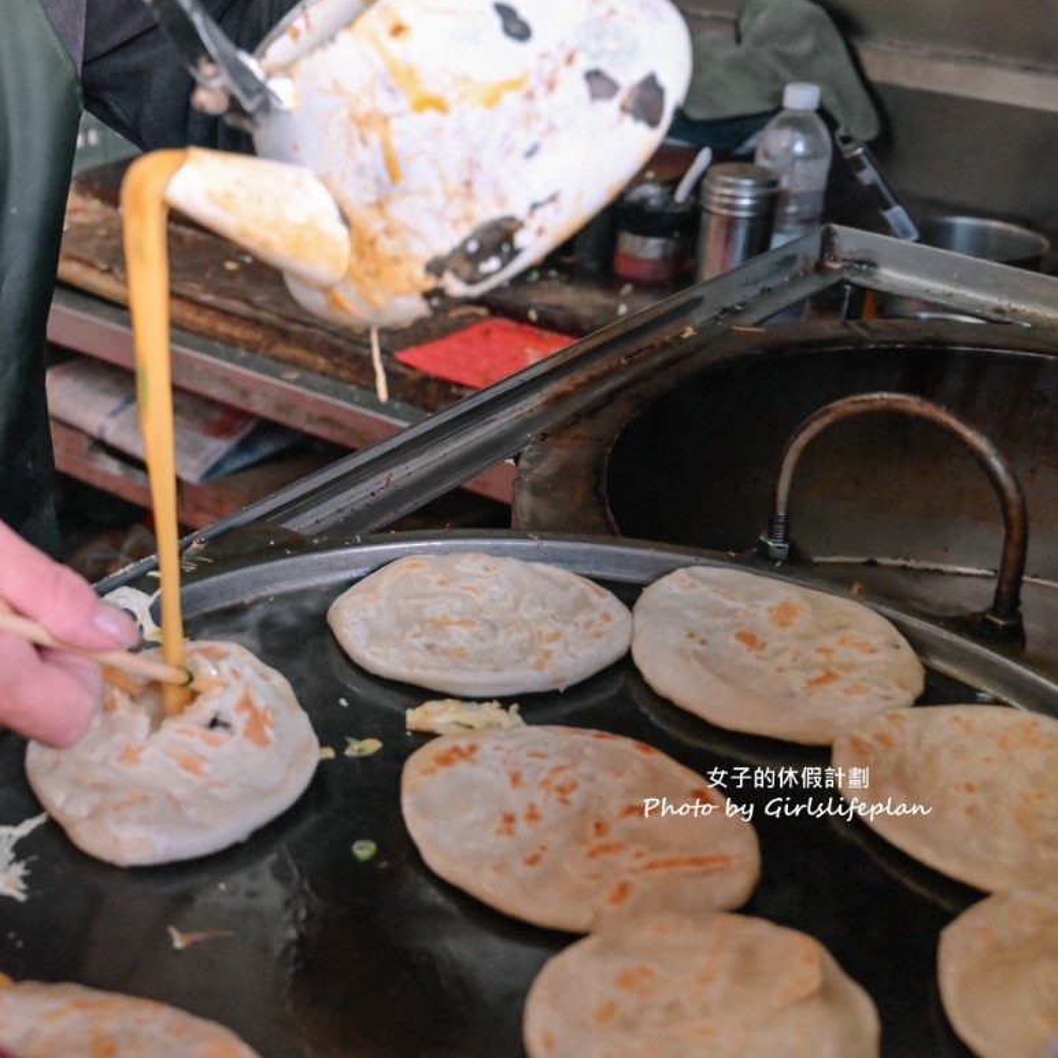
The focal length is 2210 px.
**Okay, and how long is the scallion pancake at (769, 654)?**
~12.7 cm

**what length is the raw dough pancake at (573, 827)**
~14.4 cm

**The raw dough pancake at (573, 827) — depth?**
~88.5 cm

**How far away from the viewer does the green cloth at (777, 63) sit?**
~160.8 cm

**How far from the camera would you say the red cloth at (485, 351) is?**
~142.8 cm

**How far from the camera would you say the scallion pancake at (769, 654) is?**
~95.7 cm

